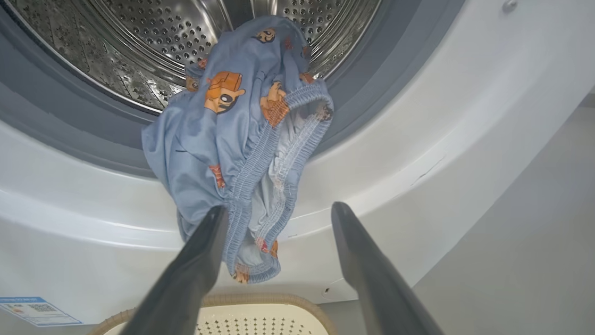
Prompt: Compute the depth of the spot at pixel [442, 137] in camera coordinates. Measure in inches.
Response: 8.4 inches

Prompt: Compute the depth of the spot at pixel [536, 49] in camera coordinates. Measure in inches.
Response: 6.6 inches

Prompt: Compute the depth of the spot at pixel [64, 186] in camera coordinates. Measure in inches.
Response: 7.6 inches

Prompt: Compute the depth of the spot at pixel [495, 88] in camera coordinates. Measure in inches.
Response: 7.4 inches

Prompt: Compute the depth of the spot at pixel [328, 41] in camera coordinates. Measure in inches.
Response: 18.6 inches

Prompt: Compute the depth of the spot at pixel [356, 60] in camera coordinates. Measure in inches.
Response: 7.9 inches

